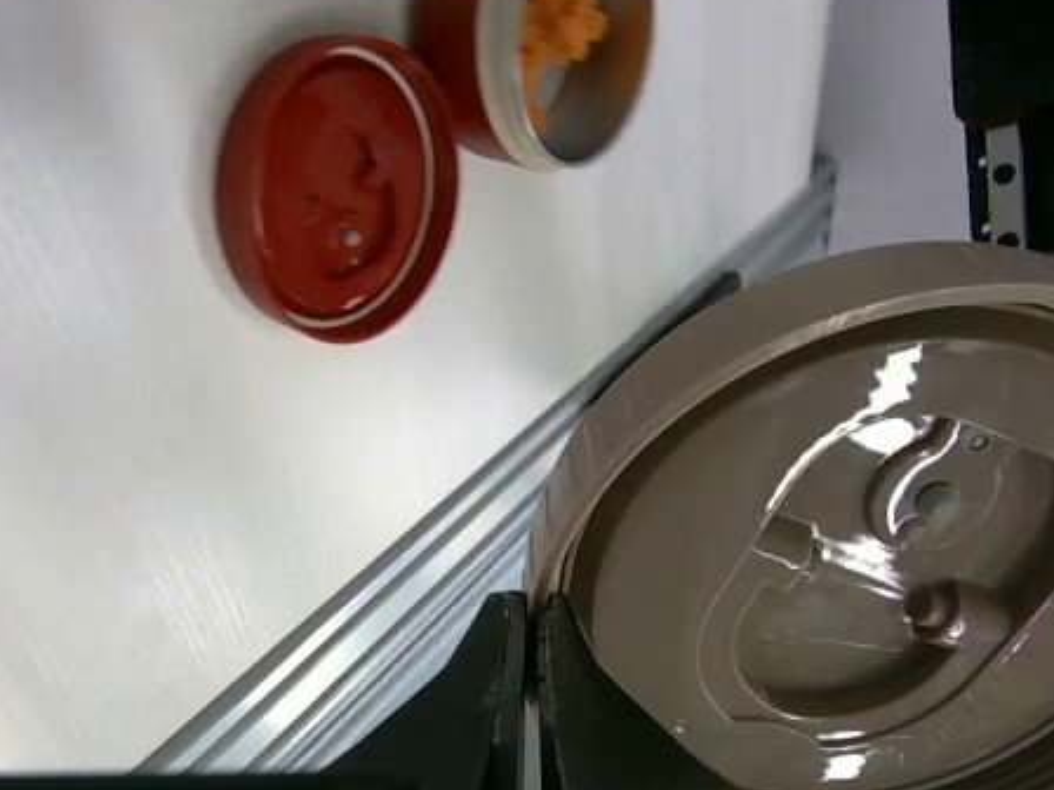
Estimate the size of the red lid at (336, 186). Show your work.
True span: about 11.3 cm
Edges: (318, 337), (355, 39)
Span in pixels = sqrt((355 - 318)^2 + (337 - 39)^2) = 300 px
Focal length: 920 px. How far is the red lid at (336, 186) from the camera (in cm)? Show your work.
Depth = focal length * true span / span in pixels = 920 * 11.3 / 300 = 34.7 cm
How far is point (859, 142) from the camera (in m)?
0.825
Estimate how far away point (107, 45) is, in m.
0.277
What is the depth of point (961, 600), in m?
0.159
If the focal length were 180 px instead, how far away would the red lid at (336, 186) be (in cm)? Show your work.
Depth = focal length * true span / span in pixels = 180 * 11.3 / 300 = 6.8 cm
